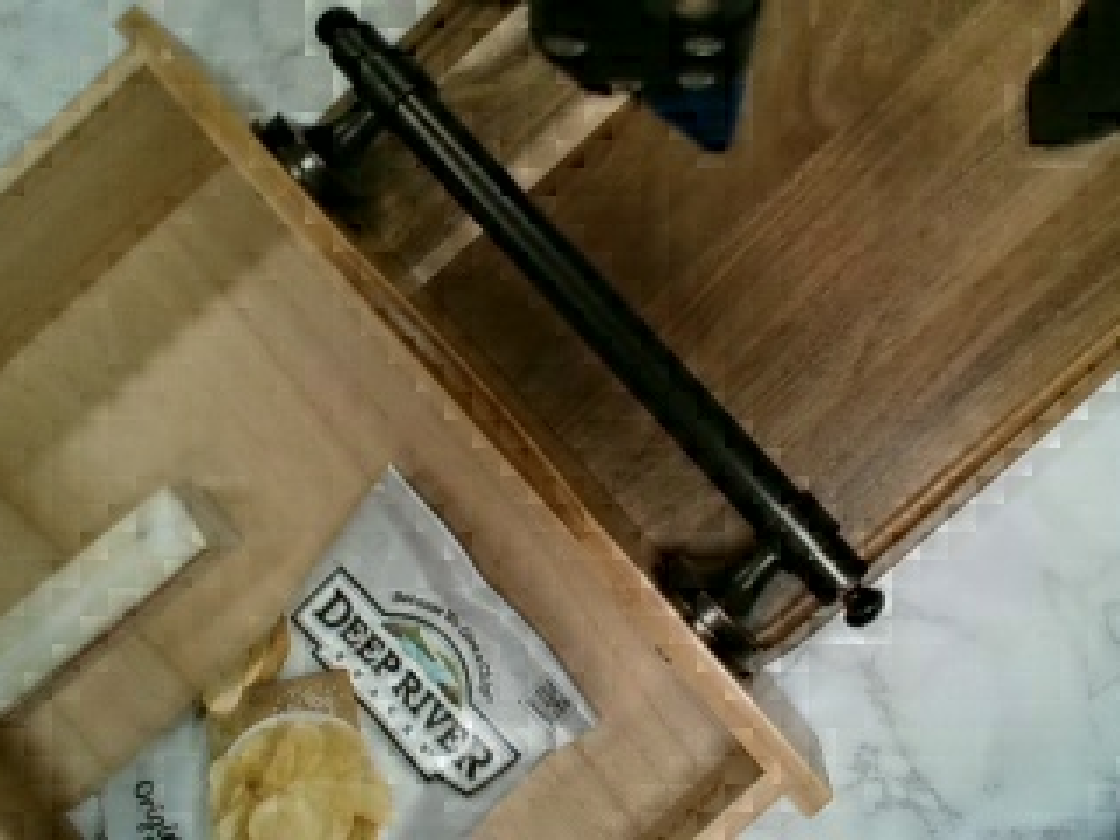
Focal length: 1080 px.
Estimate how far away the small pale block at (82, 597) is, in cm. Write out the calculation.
True size ≈ 3.1 cm
Opposite edges: (59, 567), (108, 631)
Size in pixels = √((108 − 59)² + (631 − 567)²) = 81 px
Depth = focal length × true size / size in pixels = 1080 × 3.1 / 81 = 41.3 cm
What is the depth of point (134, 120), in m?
0.42
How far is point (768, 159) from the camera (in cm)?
46.2
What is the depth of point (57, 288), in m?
0.46
